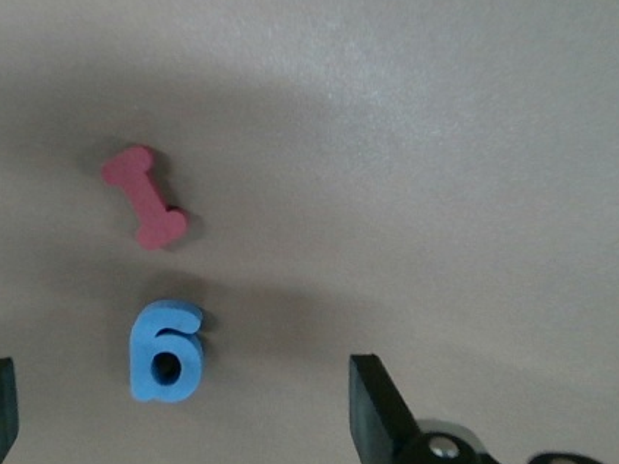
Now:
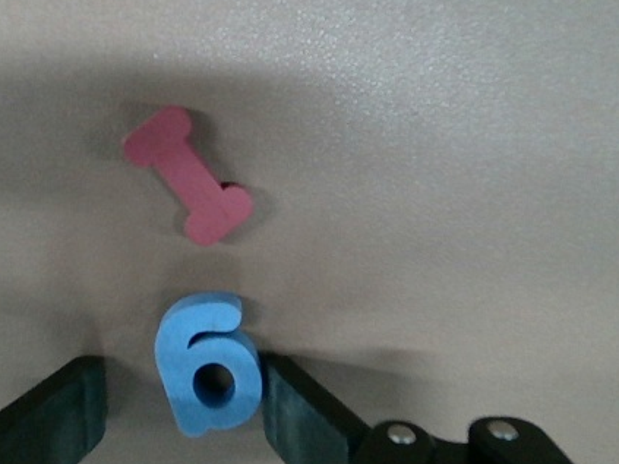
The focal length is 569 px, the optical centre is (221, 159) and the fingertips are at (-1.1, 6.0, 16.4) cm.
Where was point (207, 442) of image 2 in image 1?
[148, 407]
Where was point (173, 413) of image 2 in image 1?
[130, 381]
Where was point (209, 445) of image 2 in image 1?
[150, 410]
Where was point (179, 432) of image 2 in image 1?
[130, 396]
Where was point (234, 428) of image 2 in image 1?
[173, 402]
